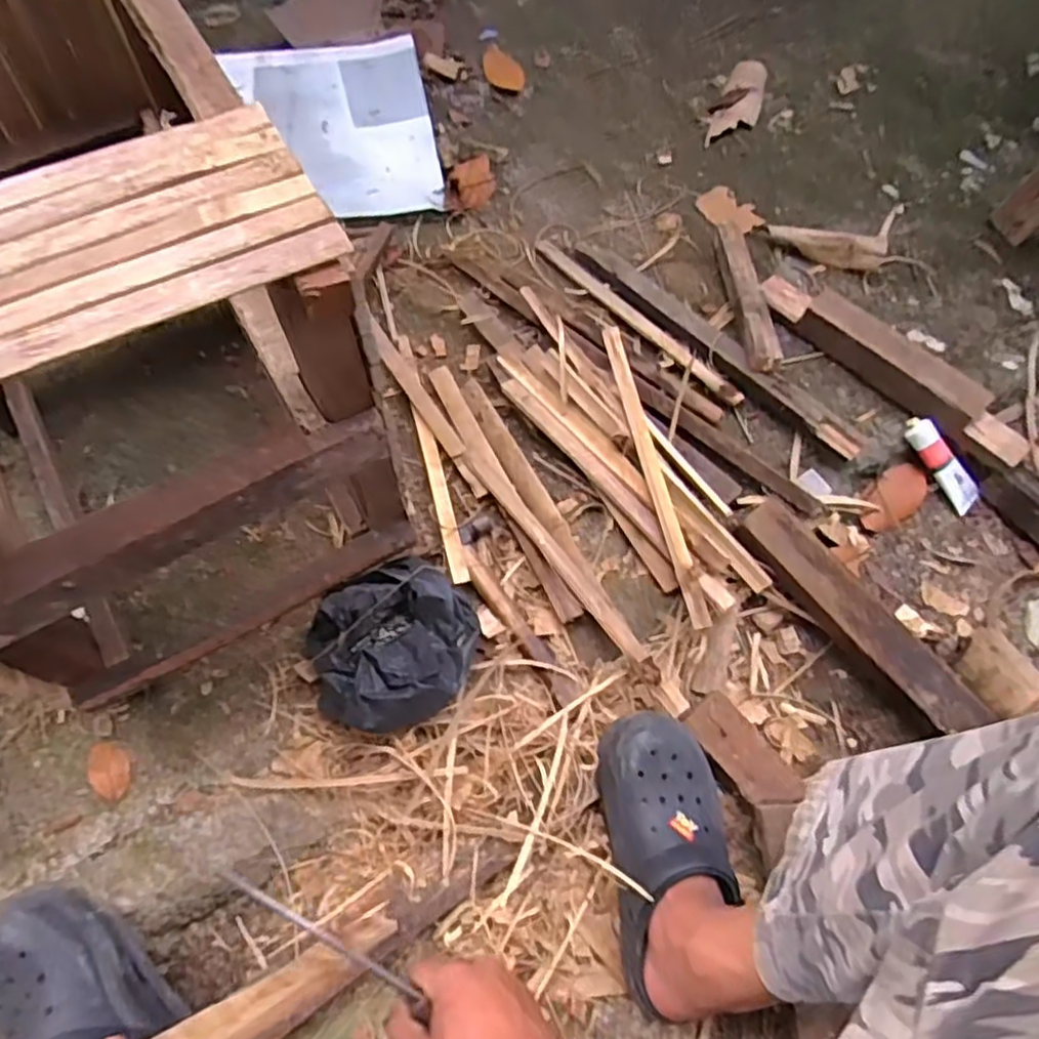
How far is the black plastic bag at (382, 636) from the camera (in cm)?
73.5
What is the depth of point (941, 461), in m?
0.89
